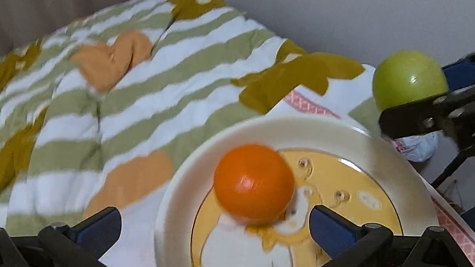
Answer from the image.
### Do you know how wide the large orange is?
approx. 2.2 in

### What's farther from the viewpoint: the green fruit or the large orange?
the large orange

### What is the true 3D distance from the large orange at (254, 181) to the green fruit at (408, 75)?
approx. 4.8 in

